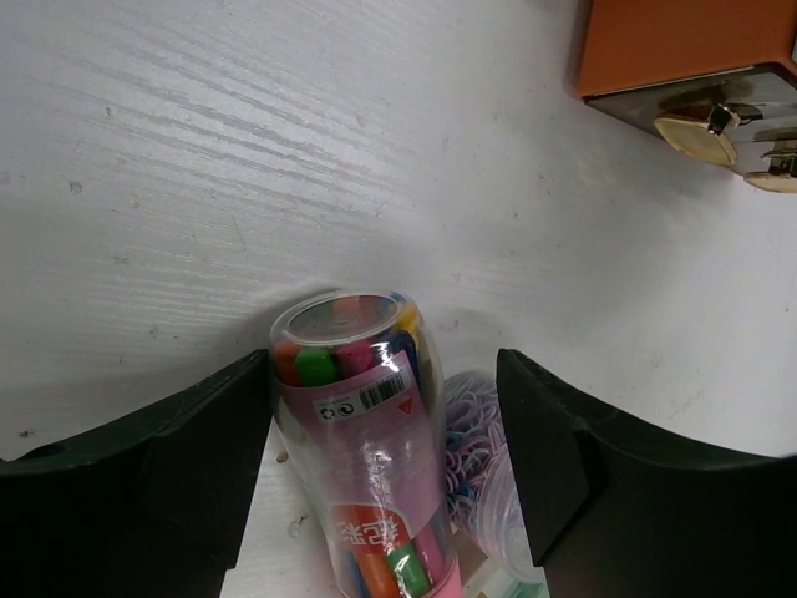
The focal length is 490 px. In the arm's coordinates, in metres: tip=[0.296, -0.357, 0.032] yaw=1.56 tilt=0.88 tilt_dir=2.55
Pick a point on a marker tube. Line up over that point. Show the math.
Marker tube: pixel (363, 425)
Where the gripper would land: (382, 359)
Offset right in the picture ≈ -0.017 m
Offset up in the picture ≈ -0.011 m
Picture right, in the arm's axes = (cos(yaw), sin(yaw)) = (cos(1.56), sin(1.56)) = (0.011, 1.000)
Picture up, in the arm's axes = (-sin(yaw), cos(yaw)) = (-1.000, 0.011)
Move = offset right × picture right + offset up × picture up = -0.017 × (0.011, 1.000) + (-0.011) × (-1.000, 0.011) = (0.011, -0.017) m
Target = tip + move = (0.296, -0.357) + (0.011, -0.017) = (0.307, -0.374) m
Distance to move = √(0.011² + (-0.017)²) = 0.02025 m
Lined up before moving (within 0.02 m)? 0.02025 ≥ 0.02, so no
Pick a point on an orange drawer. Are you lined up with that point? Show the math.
Orange drawer: pixel (679, 42)
Where the gripper would land: (382, 359)
Offset right in the picture ≈ 0.100 m
Offset up in the picture ≈ 0.099 m
Picture right, in the arm's axes = (cos(yaw), sin(yaw)) = (cos(1.56), sin(1.56)) = (0.011, 1.000)
Picture up, in the arm's axes = (-sin(yaw), cos(yaw)) = (-1.000, 0.011)
Move = offset right × picture right + offset up × picture up = 0.100 × (0.011, 1.000) + 0.099 × (-1.000, 0.011) = (-0.098, 0.101) m
Target = tip + move = (0.296, -0.357) + (-0.098, 0.101) = (0.198, -0.256) m
Distance to move = √((-0.098)² + 0.101²) = 0.141 m
Lined up (within 0.02 m)? 0.141 ≥ 0.02, so no
